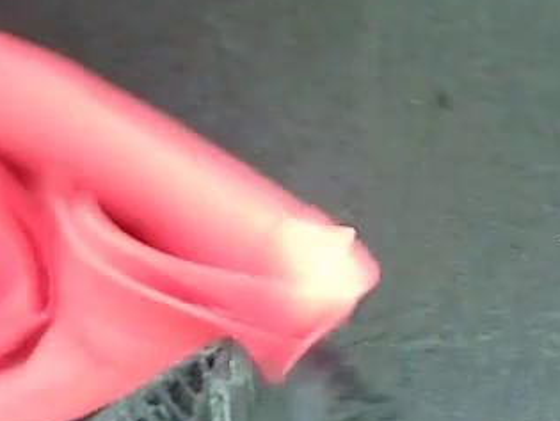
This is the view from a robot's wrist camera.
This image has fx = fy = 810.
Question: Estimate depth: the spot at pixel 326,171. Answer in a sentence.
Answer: The camera is separated from the spot at pixel 326,171 by 26.1 centimeters.

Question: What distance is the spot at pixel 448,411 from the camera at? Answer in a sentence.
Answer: The spot at pixel 448,411 lies at roughly 26.6 centimeters from the camera.

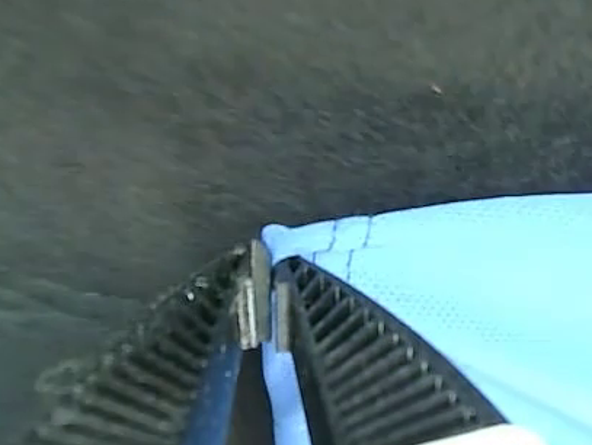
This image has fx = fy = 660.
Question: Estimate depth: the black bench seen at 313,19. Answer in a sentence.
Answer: The camera is separated from the black bench seen at 313,19 by 14.0 centimeters.

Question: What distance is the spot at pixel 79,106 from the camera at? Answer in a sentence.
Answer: The spot at pixel 79,106 lies at roughly 15.0 centimeters from the camera.

